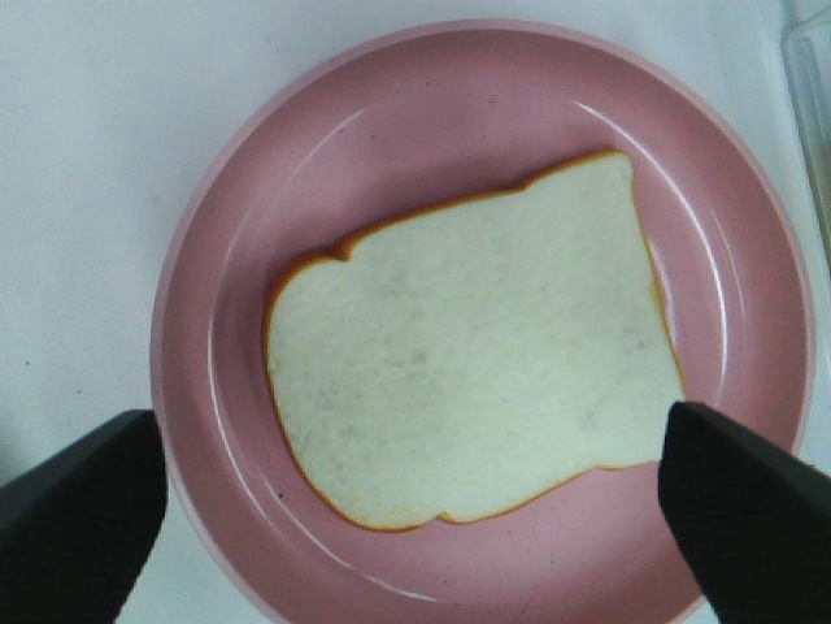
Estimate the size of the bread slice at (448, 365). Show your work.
True span ~ 12.6 cm
Edge pixels: (279, 420), (656, 299)
Span in the image = sqrt((656 - 279)**2 + (420 - 299)**2) = 396 px
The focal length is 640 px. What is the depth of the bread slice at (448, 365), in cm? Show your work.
Depth = focal length * true span / span in the image = 640 * 12.6 / 396 = 20.4 cm
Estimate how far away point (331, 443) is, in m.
0.198
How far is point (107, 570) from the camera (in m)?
0.099
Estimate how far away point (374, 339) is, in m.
0.197
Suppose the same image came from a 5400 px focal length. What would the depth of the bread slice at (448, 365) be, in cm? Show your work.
Depth = focal length * true span / span in the image = 5400 * 12.6 / 396 = 171.8 cm
